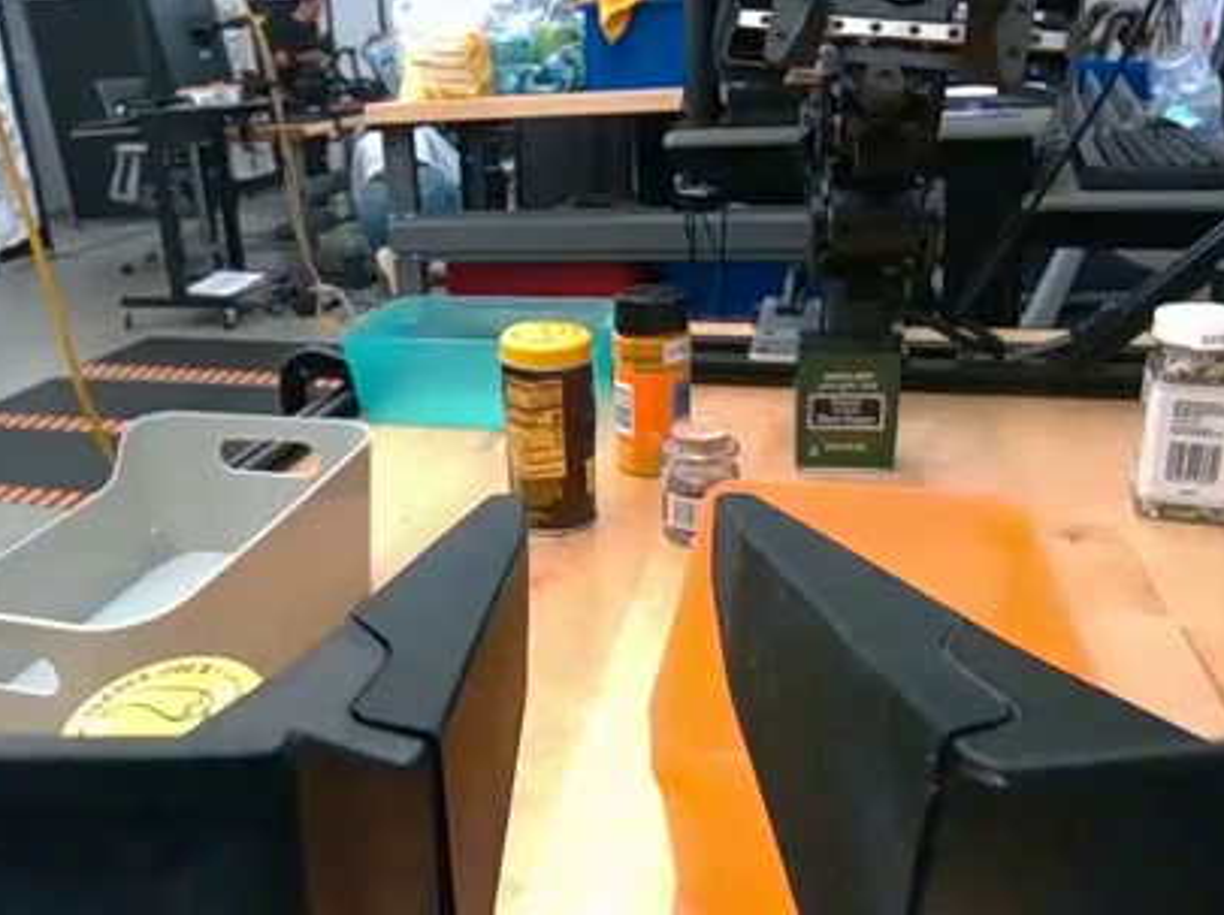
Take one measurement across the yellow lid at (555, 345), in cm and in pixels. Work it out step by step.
True size ≈ 4.7 cm
Endpoints: (500, 345), (590, 345)
Apparent size = 590 - 500 = 90 px
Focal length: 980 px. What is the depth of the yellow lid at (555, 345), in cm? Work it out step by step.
Distance from the camera = focal length * true size / apparent size = 980 * 4.7 / 90 = 51.2 cm
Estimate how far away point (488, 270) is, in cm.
256.8
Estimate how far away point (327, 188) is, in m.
4.942
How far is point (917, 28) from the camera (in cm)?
51.2
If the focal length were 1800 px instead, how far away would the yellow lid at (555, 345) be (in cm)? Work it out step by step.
Distance from the camera = focal length * true size / apparent size = 1800 * 4.7 / 90 = 94.0 cm
